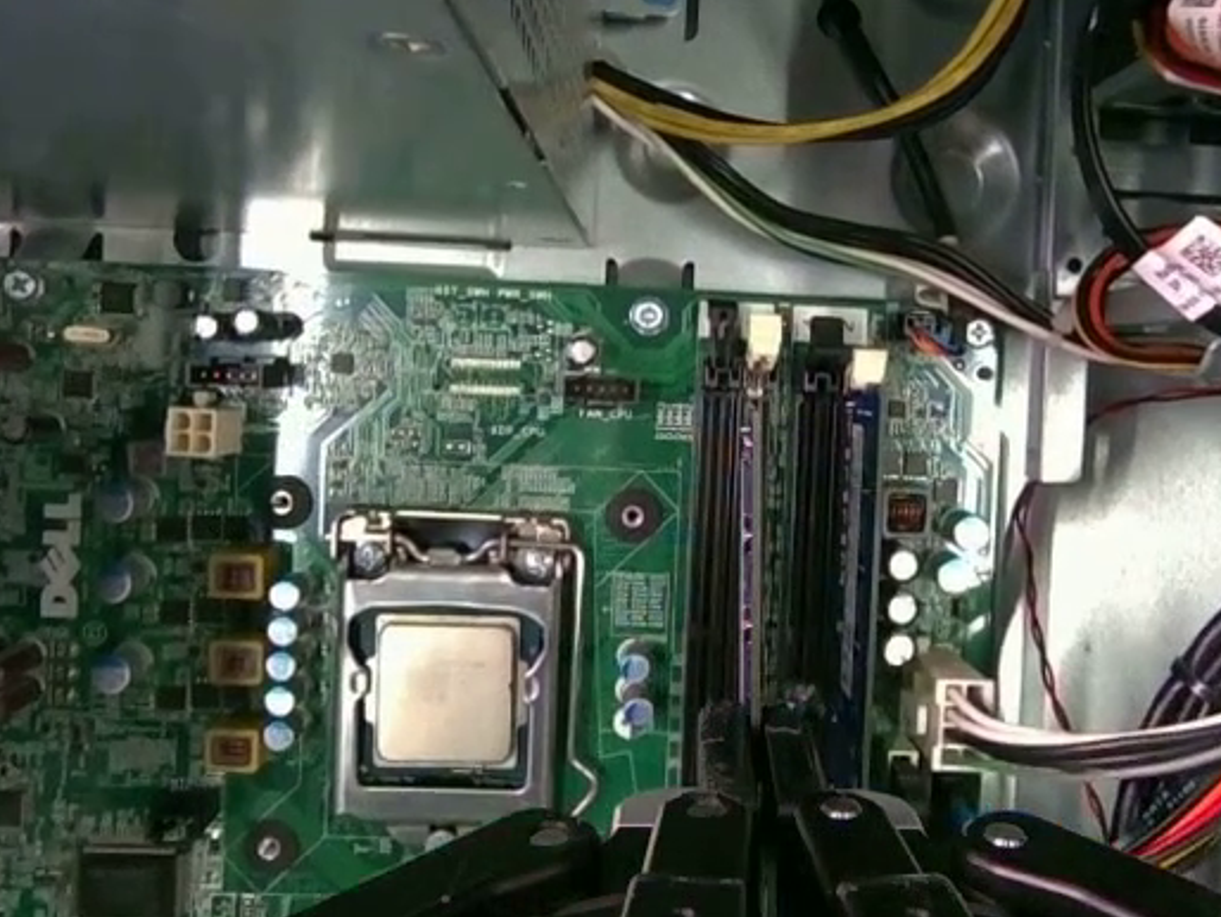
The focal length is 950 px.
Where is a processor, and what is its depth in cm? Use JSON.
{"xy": [450, 694], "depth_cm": 19.8}
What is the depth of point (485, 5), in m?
0.076
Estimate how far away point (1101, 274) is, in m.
0.180
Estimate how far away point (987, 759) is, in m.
0.182
